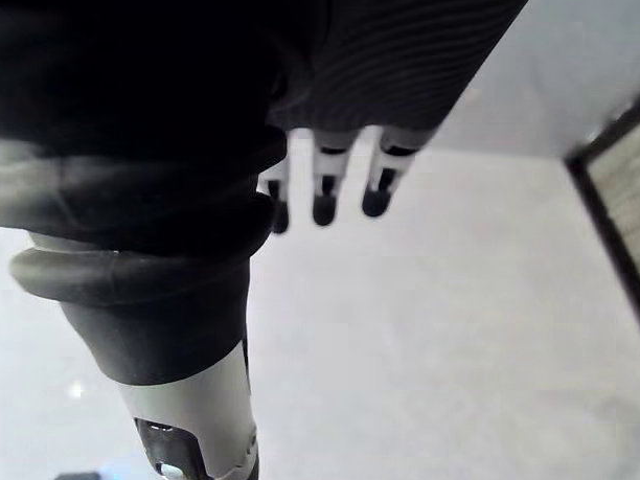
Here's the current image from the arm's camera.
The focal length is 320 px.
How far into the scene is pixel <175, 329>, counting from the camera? 63mm
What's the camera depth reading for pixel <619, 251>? 751mm
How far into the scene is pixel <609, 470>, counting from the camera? 528mm
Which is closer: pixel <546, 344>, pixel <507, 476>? pixel <507, 476>
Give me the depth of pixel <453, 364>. 582mm
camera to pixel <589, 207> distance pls 817mm
